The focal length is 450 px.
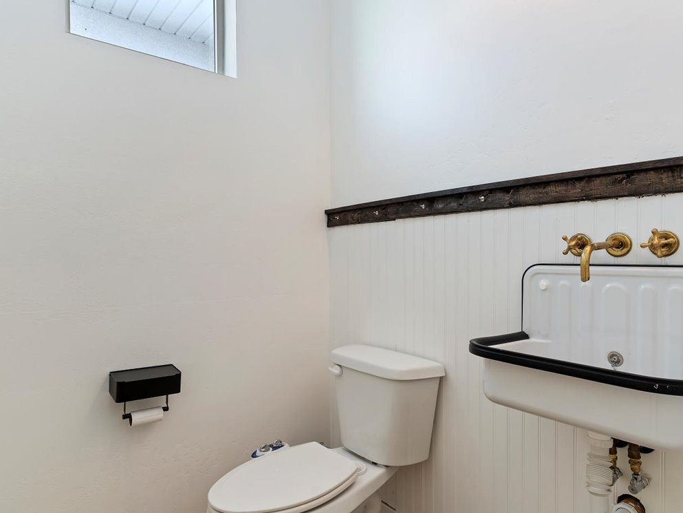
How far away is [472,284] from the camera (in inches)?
58.0

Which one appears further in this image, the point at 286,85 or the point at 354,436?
the point at 286,85

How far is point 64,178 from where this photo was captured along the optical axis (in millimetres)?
1540

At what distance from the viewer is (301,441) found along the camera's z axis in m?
2.05

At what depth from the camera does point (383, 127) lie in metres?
1.86

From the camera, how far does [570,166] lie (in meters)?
1.23

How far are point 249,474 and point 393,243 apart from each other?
96 centimetres

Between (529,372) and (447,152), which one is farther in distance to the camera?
(447,152)

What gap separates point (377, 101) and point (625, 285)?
1.21 metres

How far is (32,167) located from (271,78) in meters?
0.99

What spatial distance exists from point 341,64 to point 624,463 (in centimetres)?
188

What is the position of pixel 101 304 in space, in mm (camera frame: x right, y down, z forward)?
(-832, 165, 1597)

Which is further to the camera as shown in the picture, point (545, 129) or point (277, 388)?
point (277, 388)

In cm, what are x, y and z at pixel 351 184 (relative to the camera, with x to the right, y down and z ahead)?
(5, -33, 204)

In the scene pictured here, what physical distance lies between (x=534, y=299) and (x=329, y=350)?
1.11m

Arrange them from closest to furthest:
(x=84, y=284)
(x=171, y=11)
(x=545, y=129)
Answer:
(x=545, y=129), (x=84, y=284), (x=171, y=11)

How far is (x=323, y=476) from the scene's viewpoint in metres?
1.40

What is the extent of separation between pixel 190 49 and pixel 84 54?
436mm

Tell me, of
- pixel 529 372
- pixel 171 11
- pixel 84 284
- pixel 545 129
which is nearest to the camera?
pixel 529 372

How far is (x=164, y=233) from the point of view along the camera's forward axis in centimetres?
172

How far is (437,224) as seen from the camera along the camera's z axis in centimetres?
160

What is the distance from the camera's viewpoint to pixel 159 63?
172 cm

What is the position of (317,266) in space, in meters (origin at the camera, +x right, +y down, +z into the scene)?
(-0.11, 0.05, 2.12)
